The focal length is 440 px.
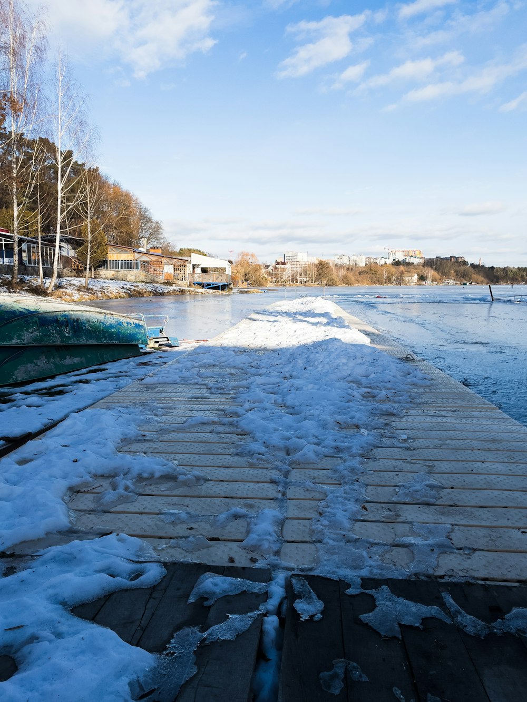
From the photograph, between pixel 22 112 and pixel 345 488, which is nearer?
pixel 345 488

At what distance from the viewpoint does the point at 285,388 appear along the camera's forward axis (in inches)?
199

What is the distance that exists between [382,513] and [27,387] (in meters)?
5.66

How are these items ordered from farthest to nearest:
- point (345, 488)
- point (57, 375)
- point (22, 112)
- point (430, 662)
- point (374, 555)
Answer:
1. point (22, 112)
2. point (57, 375)
3. point (345, 488)
4. point (374, 555)
5. point (430, 662)

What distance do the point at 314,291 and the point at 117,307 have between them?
53.8 metres

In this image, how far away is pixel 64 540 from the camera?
83.4 inches

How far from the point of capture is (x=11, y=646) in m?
1.44

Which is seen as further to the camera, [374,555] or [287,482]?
[287,482]

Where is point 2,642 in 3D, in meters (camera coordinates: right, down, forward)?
(-0.86, 0.97, 1.45)

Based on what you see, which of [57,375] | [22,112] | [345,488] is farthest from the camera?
[22,112]

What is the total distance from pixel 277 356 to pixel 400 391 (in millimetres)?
2592

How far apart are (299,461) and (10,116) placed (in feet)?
75.7

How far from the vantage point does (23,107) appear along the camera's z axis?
19.7m

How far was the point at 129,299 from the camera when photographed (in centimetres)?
3612

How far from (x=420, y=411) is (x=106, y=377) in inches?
192

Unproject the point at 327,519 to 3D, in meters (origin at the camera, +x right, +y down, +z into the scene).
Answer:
(0.34, 0.89, 2.32)

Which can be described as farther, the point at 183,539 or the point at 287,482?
the point at 287,482

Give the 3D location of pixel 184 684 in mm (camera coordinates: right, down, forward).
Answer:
(-236, 994, 1306)

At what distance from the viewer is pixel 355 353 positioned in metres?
6.63

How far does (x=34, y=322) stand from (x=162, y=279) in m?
49.3

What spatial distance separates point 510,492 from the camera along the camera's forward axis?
261 centimetres

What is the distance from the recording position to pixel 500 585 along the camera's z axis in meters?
1.74

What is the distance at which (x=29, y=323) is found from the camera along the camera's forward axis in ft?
21.2
